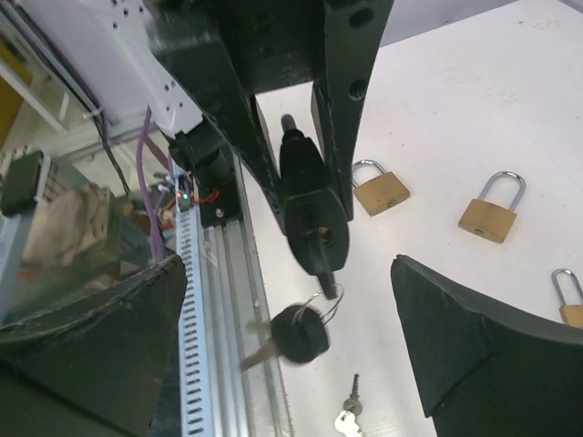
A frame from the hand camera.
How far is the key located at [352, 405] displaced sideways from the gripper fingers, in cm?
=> 6.7 centimetres right
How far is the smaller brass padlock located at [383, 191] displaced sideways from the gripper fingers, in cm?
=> 13.4 centimetres right
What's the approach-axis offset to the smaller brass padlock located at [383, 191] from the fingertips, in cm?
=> 28.2 centimetres
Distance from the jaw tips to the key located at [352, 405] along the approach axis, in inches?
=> 0.3 inches
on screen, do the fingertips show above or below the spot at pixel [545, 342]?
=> above
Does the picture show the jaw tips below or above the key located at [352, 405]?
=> above
